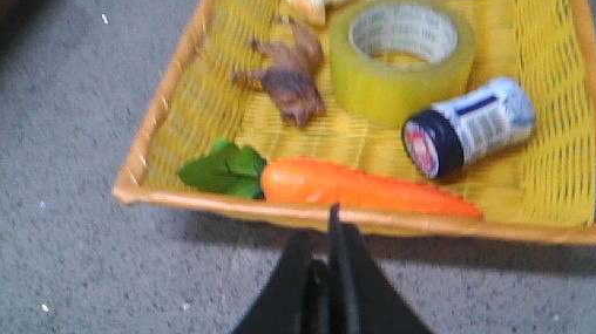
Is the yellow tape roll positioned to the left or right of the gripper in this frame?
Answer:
Right.
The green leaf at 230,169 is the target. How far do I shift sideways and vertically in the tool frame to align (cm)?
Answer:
Left: 6 centimetres, then down: 9 centimetres.
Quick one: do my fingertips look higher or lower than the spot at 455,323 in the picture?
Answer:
Higher.
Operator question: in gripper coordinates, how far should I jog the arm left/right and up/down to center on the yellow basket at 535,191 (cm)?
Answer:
Right: 14 centimetres, then down: 11 centimetres.
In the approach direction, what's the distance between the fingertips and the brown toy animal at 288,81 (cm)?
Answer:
32 centimetres.
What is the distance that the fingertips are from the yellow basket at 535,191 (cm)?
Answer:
29 centimetres.
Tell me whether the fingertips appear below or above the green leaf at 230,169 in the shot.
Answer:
Below.
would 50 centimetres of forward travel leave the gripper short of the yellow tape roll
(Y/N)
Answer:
N.
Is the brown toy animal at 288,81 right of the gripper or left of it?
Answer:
Left.
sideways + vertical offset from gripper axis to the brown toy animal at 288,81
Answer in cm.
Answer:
Left: 3 centimetres, then down: 6 centimetres.
